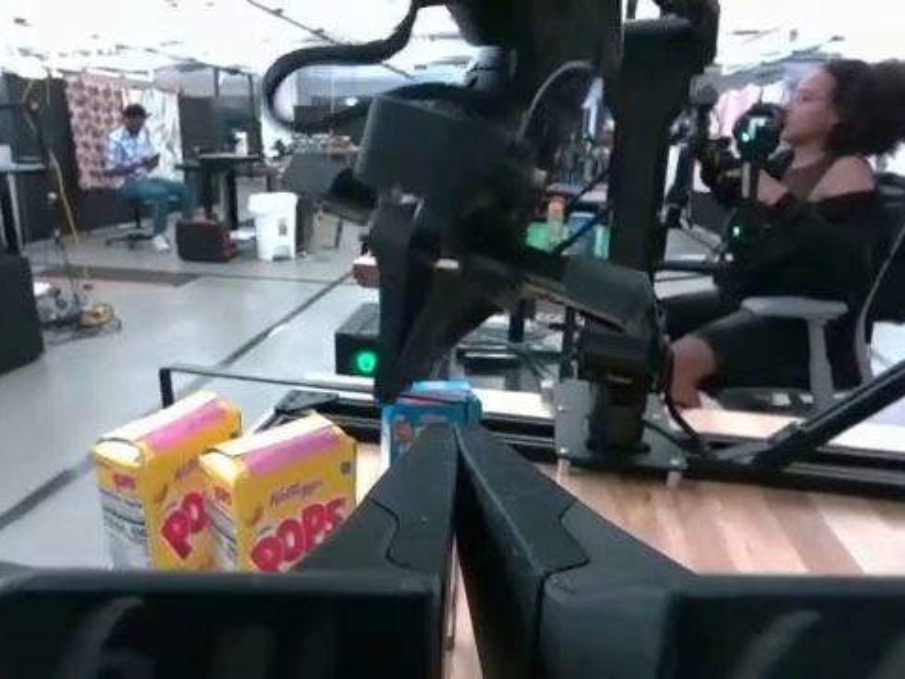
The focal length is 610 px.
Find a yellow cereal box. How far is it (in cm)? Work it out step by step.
Position in the image: (281, 470)
Edge pixels: (210, 508), (355, 483)
Size in the image = √((355 − 210)² + (508 − 483)²) = 147 px
Physical size ≈ 8.4 cm
Distance from the camera = focal length × physical size ÷ size in the image = 610 × 8.4 ÷ 147 = 34.9 cm
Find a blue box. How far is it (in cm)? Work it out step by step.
Position in the image: (438, 402)
Edge pixels: (381, 436), (472, 390)
Size in the image = √((472 − 381)² + (436 − 390)²) = 102 px
Physical size ≈ 8.5 cm
Distance from the camera = focal length × physical size ÷ size in the image = 610 × 8.5 ÷ 102 = 50.8 cm
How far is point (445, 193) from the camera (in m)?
0.23
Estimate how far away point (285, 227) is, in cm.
547.6
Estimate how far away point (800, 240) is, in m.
1.57
